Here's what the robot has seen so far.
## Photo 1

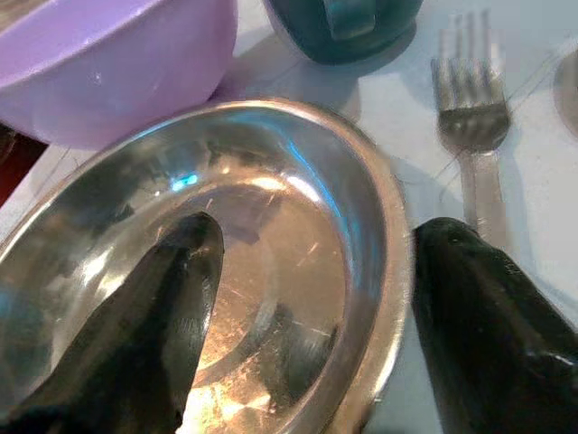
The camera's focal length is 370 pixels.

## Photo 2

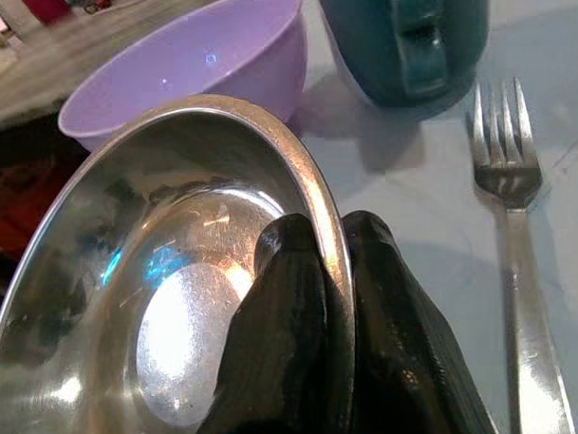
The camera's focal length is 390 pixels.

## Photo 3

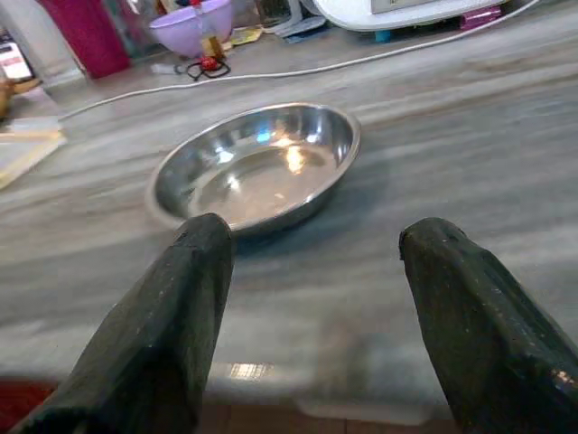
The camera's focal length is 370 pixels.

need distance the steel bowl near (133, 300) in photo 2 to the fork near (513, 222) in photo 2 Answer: ~148 millimetres
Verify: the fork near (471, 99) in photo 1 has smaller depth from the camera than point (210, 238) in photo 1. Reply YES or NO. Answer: NO
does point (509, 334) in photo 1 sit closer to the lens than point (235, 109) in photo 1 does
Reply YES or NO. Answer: YES
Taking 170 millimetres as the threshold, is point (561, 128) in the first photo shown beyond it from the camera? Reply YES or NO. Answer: NO
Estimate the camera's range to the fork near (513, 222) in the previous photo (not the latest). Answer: ~136 millimetres
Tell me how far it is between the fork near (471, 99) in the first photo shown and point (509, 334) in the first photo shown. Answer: ~100 millimetres
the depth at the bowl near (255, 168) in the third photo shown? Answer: ~263 millimetres
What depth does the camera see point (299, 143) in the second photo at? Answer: ~92 millimetres
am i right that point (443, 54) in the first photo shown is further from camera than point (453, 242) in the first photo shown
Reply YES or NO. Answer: YES
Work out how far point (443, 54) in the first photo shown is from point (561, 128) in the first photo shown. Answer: ~58 millimetres
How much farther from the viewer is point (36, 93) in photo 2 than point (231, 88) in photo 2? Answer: ~406 millimetres
